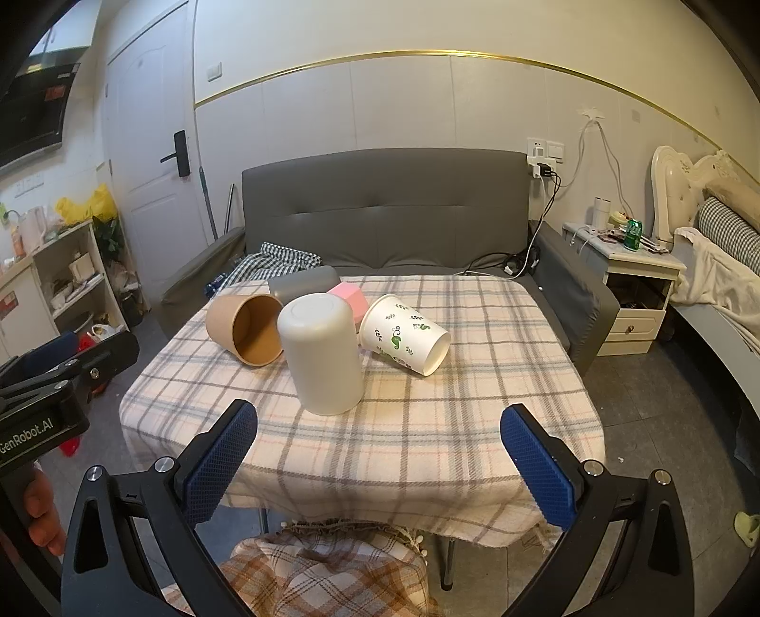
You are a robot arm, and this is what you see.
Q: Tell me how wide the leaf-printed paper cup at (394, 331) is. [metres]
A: 0.056
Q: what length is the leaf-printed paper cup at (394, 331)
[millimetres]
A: 99
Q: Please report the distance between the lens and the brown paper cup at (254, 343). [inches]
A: 14.8
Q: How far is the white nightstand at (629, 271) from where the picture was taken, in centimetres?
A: 74.7
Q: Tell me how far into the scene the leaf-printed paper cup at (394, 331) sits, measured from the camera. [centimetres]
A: 29.9
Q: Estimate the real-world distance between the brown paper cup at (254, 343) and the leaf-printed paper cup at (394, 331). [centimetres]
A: 20.3
